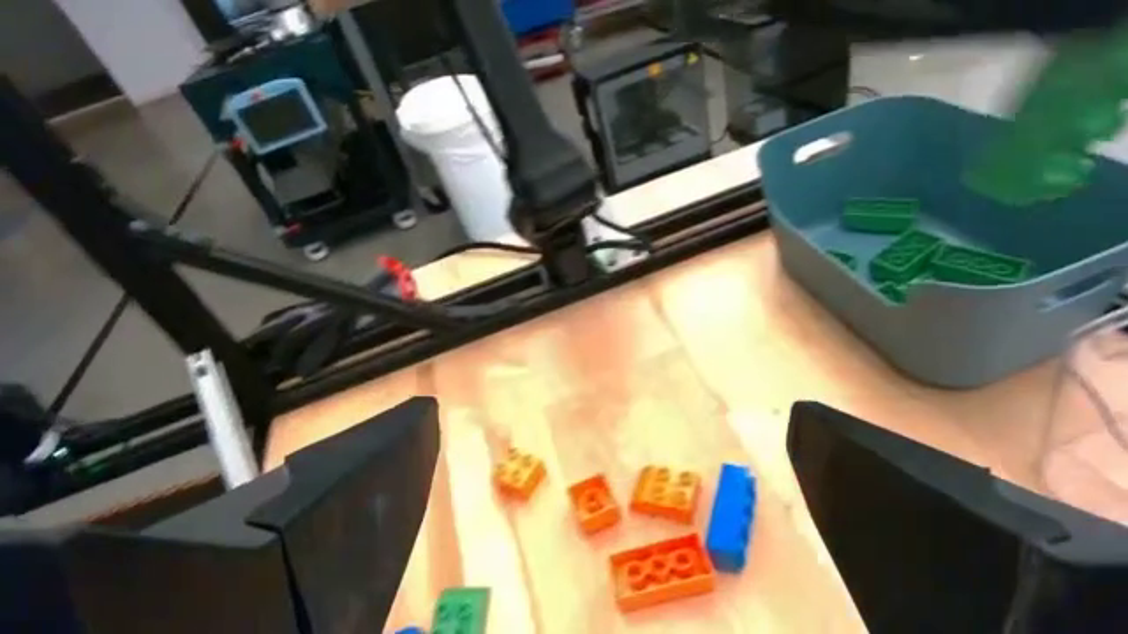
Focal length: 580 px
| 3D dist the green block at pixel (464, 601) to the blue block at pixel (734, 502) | 19 cm. |
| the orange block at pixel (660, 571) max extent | 6 cm. |
